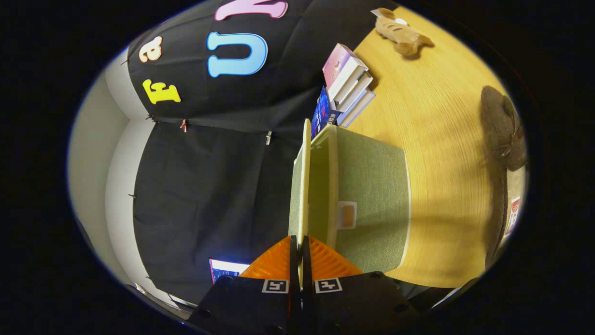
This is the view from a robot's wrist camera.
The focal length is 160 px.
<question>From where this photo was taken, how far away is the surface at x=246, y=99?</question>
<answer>That's 85.4 cm.</answer>
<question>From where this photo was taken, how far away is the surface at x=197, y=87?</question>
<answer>That's 68.4 cm.</answer>
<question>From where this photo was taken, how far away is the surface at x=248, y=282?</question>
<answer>That's 5.8 cm.</answer>
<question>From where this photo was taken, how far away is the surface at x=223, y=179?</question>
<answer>That's 99.8 cm.</answer>
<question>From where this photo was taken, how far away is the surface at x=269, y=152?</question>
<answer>That's 108.8 cm.</answer>
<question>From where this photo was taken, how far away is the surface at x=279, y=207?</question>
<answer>That's 100.5 cm.</answer>
